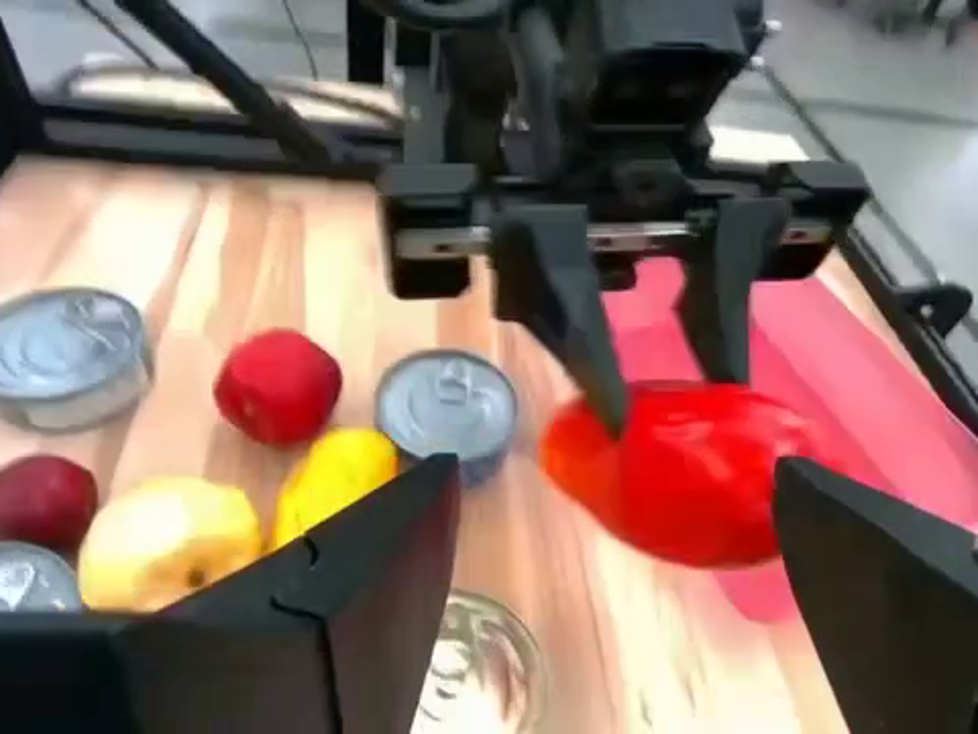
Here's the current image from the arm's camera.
<question>If you pull the can located at column 53, row 349 toward the centre of the photo, on which side of it are you, left or right?</question>
<answer>Right.</answer>
<question>After a 90-degree counterclockwise rotation of the image, is the can located at column 53, row 349 positioned below or above the yellow fruit located at column 347, row 467?</question>
<answer>Below.</answer>
<question>To crop the yellow fruit located at column 347, row 467 out of the photo while keeping the can located at column 53, row 349, which edge should you trim from: bottom or top?</question>
<answer>Bottom.</answer>
